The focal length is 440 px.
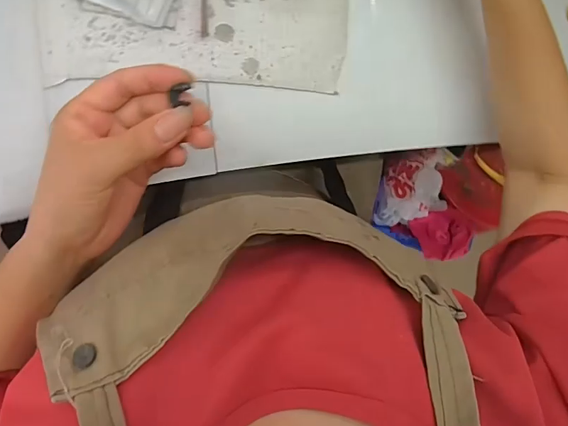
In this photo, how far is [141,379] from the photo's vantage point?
17.5cm

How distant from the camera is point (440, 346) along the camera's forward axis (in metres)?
0.195

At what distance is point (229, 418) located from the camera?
178 millimetres

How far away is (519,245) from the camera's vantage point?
26.4 centimetres

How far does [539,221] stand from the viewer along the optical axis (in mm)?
263

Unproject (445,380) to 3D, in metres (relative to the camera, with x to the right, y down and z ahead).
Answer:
(0.078, 0.075, 0.184)

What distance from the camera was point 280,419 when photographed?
0.620 feet

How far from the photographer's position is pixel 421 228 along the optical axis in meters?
0.698

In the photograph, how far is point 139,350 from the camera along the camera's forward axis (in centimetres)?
18.2

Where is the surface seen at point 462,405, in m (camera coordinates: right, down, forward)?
(0.084, 0.083, 0.172)

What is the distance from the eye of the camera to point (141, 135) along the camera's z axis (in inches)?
8.31
